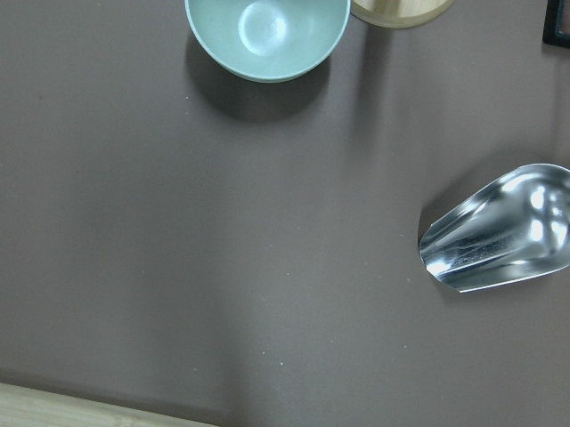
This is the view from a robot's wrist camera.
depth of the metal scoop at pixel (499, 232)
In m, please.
approximately 0.379 metres

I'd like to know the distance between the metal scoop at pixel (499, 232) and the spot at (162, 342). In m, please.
approximately 0.325 metres

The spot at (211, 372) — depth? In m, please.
approximately 0.380 metres

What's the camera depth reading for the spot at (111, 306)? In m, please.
approximately 0.375 metres

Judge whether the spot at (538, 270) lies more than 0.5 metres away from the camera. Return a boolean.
false

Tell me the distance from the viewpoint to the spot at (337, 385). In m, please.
approximately 0.387 metres

